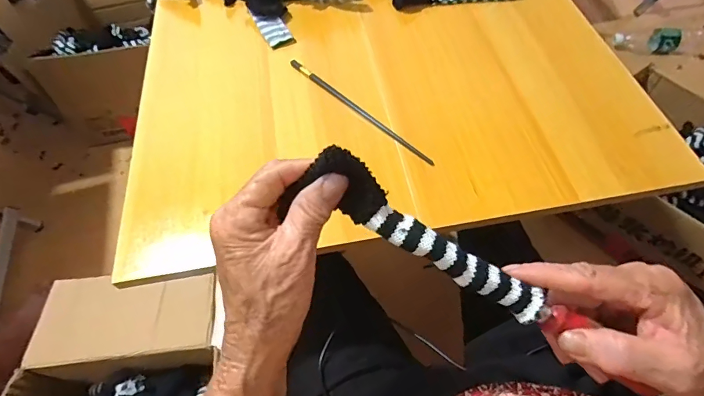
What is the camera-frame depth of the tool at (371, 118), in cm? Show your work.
Edge pixels: (290, 60), (434, 165)
Actual size parallel to the image plane ≈ 21.1 cm
Apparent size = √((434 - 290)² + (165 - 60)²) = 178 px
Focal length ≈ 420 px
Depth = focal length × actual size / apparent size = 420 × 21.1 / 178 = 49.8 cm
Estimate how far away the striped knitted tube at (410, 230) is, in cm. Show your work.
Edge pixels: (281, 194), (549, 309)
Actual size parallel to the image plane ≈ 17.4 cm
Apparent size = √((549 - 281)² + (309 - 194)²) = 292 px
Depth = focal length × actual size / apparent size = 420 × 17.4 / 292 = 25.0 cm
